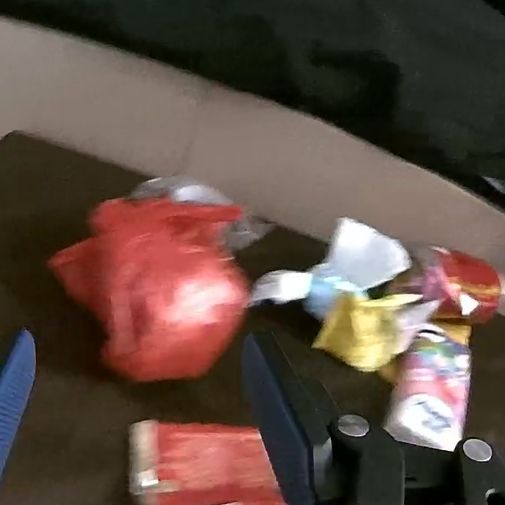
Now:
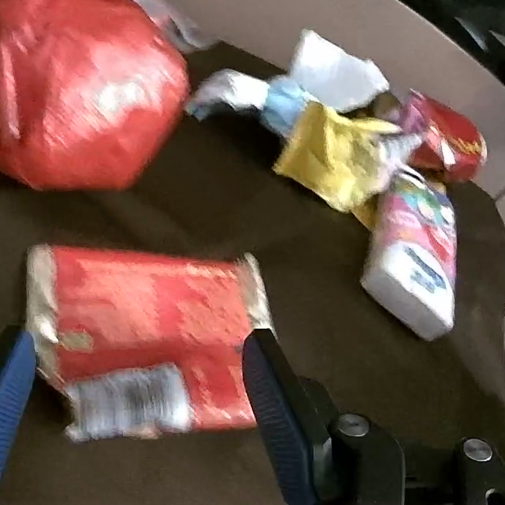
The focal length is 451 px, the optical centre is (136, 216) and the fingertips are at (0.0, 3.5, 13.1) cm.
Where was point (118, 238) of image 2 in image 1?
[198, 415]
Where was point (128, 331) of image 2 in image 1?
[205, 480]
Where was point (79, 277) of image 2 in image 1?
[169, 443]
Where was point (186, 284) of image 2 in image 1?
[248, 446]
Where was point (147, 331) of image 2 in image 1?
[219, 480]
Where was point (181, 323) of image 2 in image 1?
[244, 474]
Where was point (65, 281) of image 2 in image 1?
[159, 447]
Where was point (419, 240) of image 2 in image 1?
[431, 391]
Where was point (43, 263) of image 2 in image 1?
[142, 435]
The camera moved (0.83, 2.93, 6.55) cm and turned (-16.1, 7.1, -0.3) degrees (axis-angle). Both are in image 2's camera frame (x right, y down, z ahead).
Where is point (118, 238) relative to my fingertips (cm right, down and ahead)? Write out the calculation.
In image 1: (198, 415)
Lens distortion: too large to triangulate
Depth by eye ≈ 17.2 cm
Right of the camera = (x - centre x) * depth / focal length = (118 - 136) * 17.2 / 451 = -0.7 cm
Down from the camera = (y - centre y) * depth / focal length = (238 - 216) * 17.2 / 451 = 0.8 cm
Offset = (right, down, depth) - fingertips = (-0.7, 0.8, 17.2) - (0.0, 3.5, 13.1) = (-0.7, -2.7, 4.1) cm
Is that point where the fingertips would close? no
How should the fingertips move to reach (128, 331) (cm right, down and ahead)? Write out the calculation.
In image 1: (205, 480)
Lens distortion: too large to triangulate
Depth by eye ≈ 13.8 cm
Right of the camera = (x - centre x) * depth / focal length = (128 - 136) * 13.8 / 451 = -0.2 cm
Down from the camera = (y - centre y) * depth / focal length = (331 - 216) * 13.8 / 451 = 3.5 cm
Offset = (right, down, depth) - fingertips = (-0.2, 3.5, 13.8) - (0.0, 3.5, 13.1) = (-0.2, 0.0, 0.7) cm
Is that point where the fingertips would close? maybe
